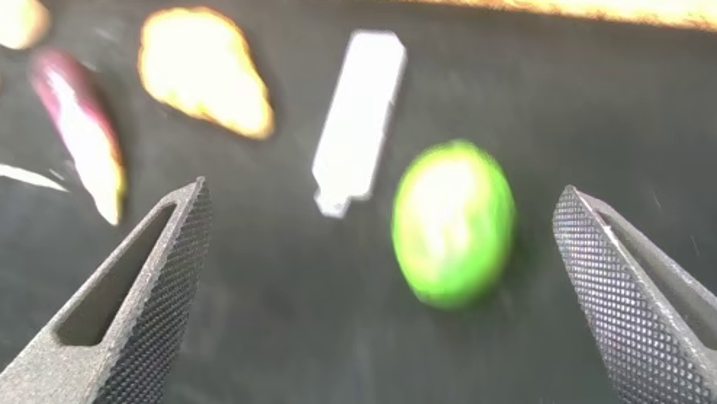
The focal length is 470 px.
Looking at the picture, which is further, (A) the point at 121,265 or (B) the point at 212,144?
(B) the point at 212,144

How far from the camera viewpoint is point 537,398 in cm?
24.7

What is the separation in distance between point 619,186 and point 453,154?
0.11m

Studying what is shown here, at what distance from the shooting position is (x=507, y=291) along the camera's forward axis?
27.4cm

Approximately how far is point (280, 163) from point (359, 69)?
0.09m

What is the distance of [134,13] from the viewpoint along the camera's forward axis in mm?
450

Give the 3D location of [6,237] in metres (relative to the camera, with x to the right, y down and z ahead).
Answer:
(-0.284, 0.029, 0.371)

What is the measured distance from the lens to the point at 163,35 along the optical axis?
0.38 m

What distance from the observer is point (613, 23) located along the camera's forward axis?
13.11 inches

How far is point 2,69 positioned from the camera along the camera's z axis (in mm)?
459

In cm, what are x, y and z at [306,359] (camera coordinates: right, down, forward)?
(-3.1, 9.6, 28.2)

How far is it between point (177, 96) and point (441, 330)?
10.31 inches

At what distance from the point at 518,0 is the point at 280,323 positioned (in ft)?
0.93

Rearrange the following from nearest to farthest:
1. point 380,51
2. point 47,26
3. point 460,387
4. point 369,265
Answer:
point 460,387, point 369,265, point 380,51, point 47,26

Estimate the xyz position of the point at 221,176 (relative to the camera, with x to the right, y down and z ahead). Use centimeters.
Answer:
(-10.3, -1.9, 35.2)

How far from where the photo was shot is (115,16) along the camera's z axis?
455 mm

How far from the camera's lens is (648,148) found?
0.29m

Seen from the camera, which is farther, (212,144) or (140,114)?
(140,114)

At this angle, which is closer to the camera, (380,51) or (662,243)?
(662,243)

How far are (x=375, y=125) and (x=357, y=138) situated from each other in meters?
0.02

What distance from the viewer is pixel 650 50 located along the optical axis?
0.32 metres

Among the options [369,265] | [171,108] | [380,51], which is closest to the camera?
[369,265]

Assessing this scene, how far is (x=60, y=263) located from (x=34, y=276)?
23 millimetres
